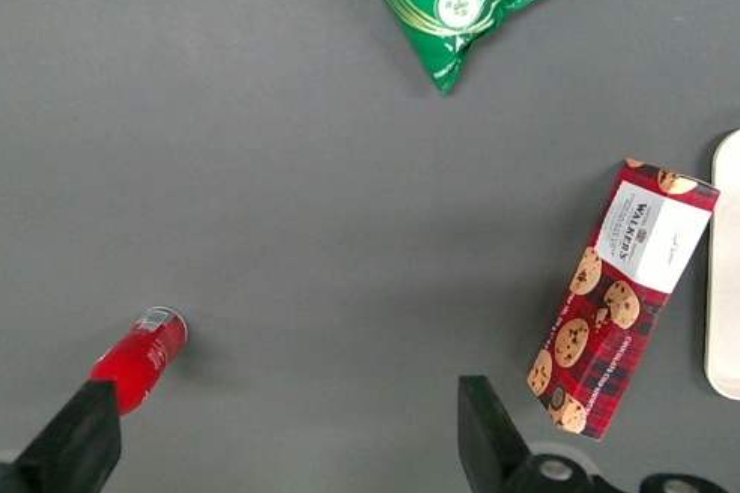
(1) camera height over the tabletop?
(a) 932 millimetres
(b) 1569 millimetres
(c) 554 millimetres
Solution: (c) 554 millimetres
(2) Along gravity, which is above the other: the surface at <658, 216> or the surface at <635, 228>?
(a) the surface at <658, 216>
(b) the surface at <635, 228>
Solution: (a) the surface at <658, 216>
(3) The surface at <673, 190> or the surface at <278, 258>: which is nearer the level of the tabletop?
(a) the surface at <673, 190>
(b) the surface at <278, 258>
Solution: (b) the surface at <278, 258>
